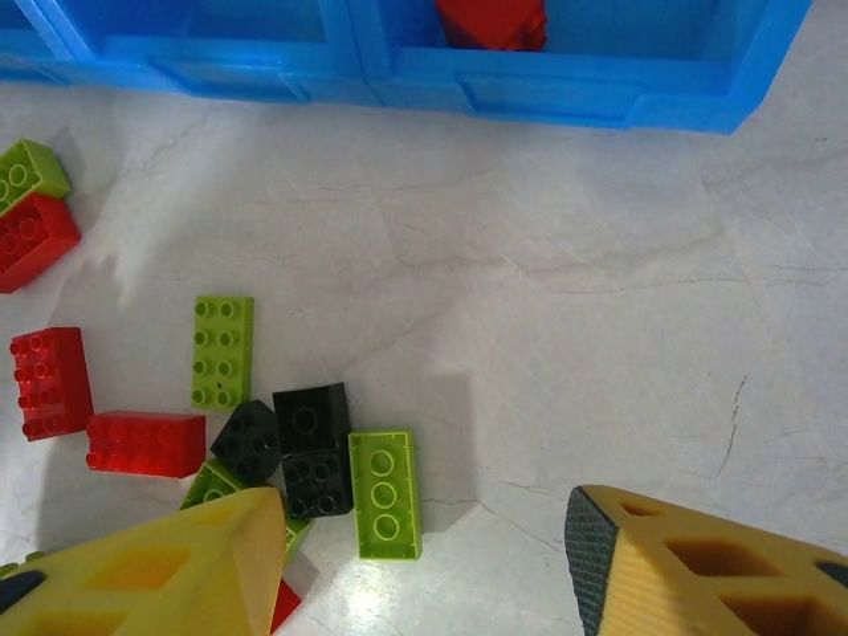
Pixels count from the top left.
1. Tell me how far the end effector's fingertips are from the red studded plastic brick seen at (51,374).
0.301 m
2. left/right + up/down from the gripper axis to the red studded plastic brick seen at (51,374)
left 0.218 m and down 0.090 m
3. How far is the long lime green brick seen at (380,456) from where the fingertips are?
0.175 m
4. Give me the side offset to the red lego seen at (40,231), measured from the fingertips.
left 0.226 m
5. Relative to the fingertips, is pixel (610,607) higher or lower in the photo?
lower
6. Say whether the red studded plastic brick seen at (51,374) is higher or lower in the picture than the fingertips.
higher
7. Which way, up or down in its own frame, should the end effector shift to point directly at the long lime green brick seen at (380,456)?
down
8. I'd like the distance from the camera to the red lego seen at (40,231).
0.306 m
